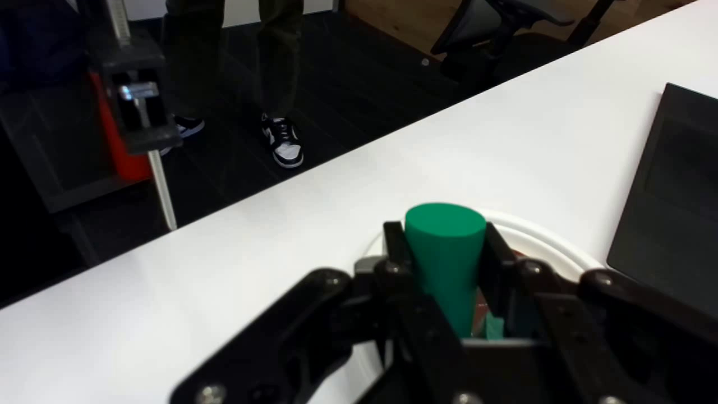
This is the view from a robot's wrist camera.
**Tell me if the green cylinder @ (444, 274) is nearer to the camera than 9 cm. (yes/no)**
No.

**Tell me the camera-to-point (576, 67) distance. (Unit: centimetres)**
48.8 cm.

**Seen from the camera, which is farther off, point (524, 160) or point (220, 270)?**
Point (524, 160).

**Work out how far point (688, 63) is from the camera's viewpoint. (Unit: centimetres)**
54.6 cm.

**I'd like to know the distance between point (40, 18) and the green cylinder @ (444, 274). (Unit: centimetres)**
190.7 cm.

